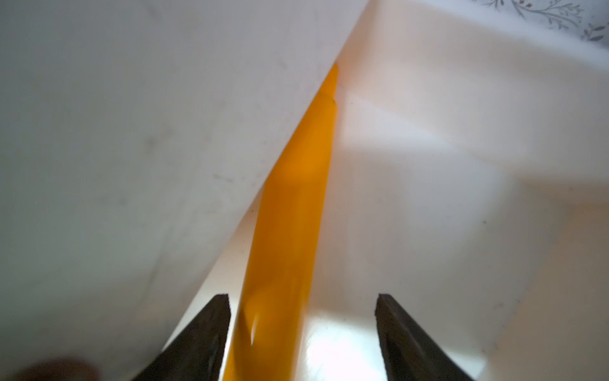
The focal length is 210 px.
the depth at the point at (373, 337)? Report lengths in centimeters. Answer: Approx. 15.0 cm
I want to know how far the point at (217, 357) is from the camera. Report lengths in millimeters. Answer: Approx. 80 mm
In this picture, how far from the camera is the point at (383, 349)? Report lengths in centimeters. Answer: Approx. 8.3 cm
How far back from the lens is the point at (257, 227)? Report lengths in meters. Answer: Approx. 0.117 m
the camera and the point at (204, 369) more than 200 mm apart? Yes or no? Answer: No
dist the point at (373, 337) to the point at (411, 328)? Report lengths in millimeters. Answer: Approx. 97 mm
